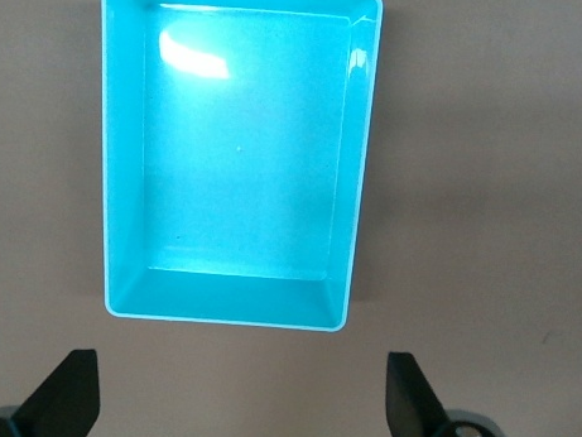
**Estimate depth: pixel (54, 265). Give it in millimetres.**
580 mm

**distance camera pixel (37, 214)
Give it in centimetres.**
56.1 cm

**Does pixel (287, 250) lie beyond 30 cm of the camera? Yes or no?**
yes

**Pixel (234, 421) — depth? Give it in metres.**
0.649 m

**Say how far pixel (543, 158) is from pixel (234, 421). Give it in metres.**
0.499 m

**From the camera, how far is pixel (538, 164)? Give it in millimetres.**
562 mm

